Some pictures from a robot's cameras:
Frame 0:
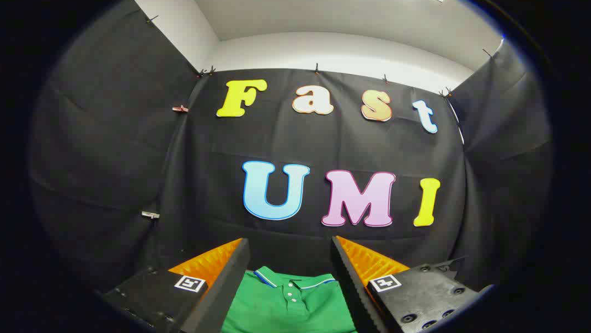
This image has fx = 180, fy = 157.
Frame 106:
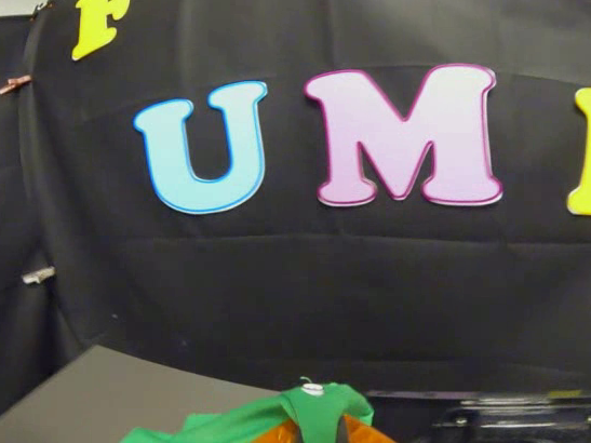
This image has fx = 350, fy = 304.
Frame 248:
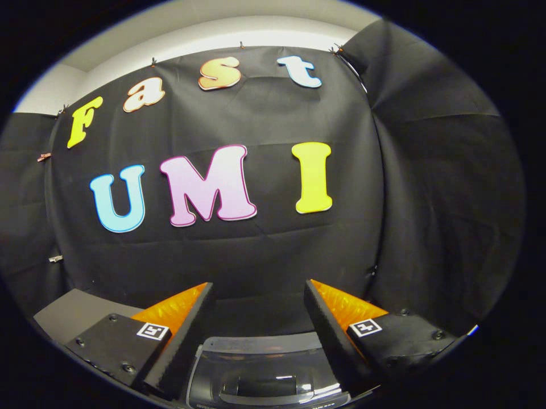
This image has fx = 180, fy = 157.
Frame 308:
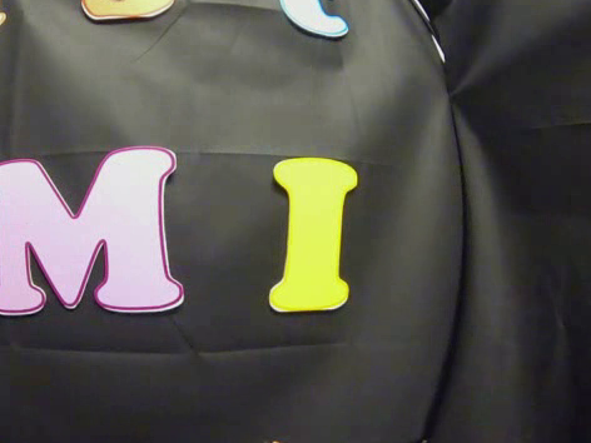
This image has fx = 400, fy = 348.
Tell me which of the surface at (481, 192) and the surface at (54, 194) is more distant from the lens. The surface at (481, 192).
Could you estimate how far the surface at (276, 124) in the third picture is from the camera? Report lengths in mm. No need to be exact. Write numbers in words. Six hundred ninety-three millimetres.
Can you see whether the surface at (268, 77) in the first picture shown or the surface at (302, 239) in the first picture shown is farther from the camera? The surface at (268, 77) in the first picture shown.
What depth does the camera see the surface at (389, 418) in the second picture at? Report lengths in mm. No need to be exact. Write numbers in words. Three hundred four millimetres.
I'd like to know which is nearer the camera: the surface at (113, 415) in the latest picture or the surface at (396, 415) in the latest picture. The surface at (113, 415) in the latest picture.
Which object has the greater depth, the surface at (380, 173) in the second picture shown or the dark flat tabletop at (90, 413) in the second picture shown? The surface at (380, 173) in the second picture shown.
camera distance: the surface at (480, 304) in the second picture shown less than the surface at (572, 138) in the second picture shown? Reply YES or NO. NO.
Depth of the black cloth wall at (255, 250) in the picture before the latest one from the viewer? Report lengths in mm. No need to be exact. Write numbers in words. Seven hundred twenty-seven millimetres.
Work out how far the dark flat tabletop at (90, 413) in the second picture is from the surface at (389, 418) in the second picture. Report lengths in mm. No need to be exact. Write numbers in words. Three hundred eighty-four millimetres.
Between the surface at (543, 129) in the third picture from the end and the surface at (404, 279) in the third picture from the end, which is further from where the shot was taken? The surface at (404, 279) in the third picture from the end.
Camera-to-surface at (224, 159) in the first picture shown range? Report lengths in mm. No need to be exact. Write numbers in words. Nine hundred twenty-two millimetres.
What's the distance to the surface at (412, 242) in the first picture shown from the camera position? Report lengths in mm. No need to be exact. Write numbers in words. Seven hundred thirty-five millimetres.
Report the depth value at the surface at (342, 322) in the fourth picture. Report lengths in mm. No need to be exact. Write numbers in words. Seven hundred seventy-one millimetres.
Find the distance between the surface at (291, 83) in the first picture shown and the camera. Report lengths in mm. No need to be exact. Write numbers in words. One thousand forty-four millimetres.
